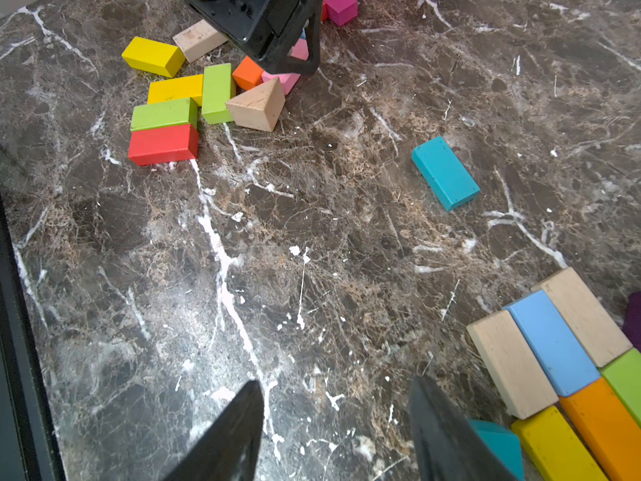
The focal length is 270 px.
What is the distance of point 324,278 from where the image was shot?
22.6cm

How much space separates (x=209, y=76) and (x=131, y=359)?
0.853 feet

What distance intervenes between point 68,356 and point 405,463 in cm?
27.3

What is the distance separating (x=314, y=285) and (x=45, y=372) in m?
0.225

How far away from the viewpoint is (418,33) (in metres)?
0.299

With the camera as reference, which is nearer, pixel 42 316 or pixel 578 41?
pixel 42 316

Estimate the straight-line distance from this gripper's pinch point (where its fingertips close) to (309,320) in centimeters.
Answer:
12.3

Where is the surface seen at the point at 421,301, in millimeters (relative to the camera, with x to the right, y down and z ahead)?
(81, 45, 211)

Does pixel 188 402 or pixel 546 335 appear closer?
pixel 546 335

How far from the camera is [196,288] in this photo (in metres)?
0.238

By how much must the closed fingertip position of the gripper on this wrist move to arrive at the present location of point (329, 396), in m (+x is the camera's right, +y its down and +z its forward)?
(0.000, 0.057, 0.104)

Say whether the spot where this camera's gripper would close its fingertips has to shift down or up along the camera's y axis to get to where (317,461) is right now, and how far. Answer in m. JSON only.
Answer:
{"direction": "down", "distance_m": 0.092}

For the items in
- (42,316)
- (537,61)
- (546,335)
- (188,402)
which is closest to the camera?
(546,335)

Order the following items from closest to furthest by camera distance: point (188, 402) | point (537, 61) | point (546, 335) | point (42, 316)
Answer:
1. point (546, 335)
2. point (188, 402)
3. point (42, 316)
4. point (537, 61)

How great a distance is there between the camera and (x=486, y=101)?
261 mm

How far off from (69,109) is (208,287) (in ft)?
0.883

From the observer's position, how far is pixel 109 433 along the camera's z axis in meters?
0.211

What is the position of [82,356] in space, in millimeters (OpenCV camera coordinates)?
(-192, 88, 232)

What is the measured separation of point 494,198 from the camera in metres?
0.230

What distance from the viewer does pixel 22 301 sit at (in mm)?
254

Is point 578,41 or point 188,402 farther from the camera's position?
point 578,41

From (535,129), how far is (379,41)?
0.187 metres

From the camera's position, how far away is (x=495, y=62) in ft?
0.902

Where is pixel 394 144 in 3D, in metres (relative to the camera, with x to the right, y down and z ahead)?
(0.073, -0.088, 0.259)

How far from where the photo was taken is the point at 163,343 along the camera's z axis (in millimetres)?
227

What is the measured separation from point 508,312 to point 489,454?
161 mm

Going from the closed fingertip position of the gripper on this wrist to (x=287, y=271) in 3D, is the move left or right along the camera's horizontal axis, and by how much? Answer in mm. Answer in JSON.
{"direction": "left", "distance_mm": 34}
